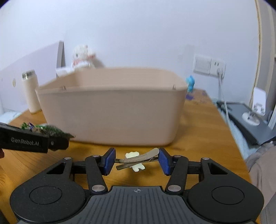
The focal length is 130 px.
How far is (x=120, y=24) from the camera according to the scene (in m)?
0.52

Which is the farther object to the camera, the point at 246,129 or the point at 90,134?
the point at 246,129

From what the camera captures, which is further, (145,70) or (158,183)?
(145,70)

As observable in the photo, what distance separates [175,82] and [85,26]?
656 mm

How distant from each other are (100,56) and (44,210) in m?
0.74

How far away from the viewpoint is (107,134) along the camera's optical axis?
210 millimetres

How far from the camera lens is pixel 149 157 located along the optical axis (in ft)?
0.45

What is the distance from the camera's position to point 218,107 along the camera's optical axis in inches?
21.10

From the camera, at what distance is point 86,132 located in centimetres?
20.9

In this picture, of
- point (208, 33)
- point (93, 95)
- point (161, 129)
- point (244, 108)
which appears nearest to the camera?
point (93, 95)

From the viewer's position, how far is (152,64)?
0.60 m

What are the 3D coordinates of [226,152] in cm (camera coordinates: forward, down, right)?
(21.8, 6.7, 18.8)

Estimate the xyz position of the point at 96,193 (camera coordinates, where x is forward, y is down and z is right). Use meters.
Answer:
(0.054, 0.035, -0.020)

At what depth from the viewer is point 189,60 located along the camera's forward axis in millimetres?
543

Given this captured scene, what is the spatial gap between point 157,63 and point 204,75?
243mm

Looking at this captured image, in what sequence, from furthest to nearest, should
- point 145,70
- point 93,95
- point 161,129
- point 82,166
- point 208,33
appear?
point 208,33, point 145,70, point 161,129, point 93,95, point 82,166

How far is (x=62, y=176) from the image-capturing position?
2.44 inches

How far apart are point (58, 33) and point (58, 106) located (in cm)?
80.5

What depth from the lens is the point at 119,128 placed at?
201 mm

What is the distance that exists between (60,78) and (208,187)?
0.37 metres

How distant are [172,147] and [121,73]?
0.24m

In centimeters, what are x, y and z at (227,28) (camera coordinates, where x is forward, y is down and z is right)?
(38.7, -45.7, 44.9)

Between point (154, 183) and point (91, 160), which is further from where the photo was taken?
point (154, 183)
